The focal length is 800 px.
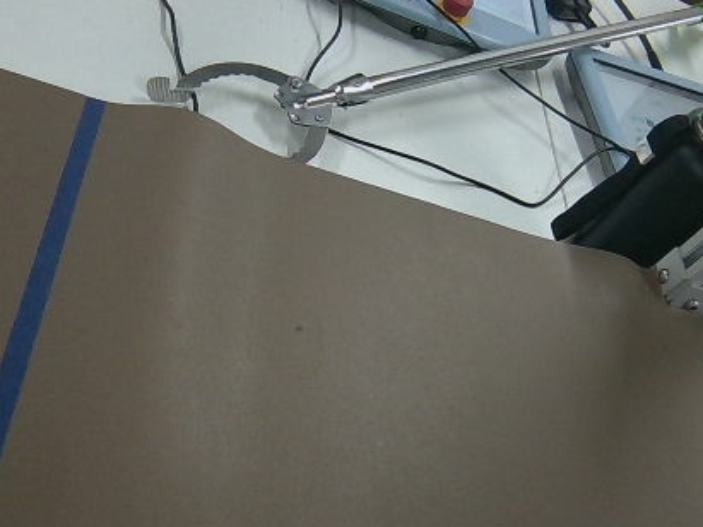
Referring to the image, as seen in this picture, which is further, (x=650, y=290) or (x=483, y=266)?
(x=650, y=290)

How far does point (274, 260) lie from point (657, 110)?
1.959ft

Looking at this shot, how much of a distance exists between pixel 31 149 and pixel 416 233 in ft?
0.693

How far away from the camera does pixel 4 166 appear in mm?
379

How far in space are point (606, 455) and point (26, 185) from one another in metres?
0.324

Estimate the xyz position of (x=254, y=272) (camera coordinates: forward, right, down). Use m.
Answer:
(0.400, -0.049, 0.005)

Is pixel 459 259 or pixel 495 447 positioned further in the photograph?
pixel 459 259

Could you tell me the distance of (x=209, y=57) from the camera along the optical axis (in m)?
0.659

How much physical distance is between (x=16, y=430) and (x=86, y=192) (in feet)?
0.421

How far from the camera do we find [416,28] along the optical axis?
781 mm

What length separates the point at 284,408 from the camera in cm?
36.1

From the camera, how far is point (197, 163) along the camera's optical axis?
42.9 cm

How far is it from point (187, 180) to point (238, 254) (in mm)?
50

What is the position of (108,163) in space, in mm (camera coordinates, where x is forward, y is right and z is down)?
(405, -123, -50)

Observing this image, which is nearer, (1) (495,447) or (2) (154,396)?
(2) (154,396)

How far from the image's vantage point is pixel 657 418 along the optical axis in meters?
0.453

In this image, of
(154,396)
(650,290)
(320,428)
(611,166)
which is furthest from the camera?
(611,166)

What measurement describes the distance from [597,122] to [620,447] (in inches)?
17.64

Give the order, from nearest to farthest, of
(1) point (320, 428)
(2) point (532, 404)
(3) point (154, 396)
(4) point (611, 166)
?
(3) point (154, 396) < (1) point (320, 428) < (2) point (532, 404) < (4) point (611, 166)

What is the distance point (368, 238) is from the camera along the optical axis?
0.447 metres

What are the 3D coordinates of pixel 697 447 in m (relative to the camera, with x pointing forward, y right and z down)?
(0.452, 0.198, 0.106)

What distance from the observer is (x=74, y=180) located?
0.390m

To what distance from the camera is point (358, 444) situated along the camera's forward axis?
0.365m
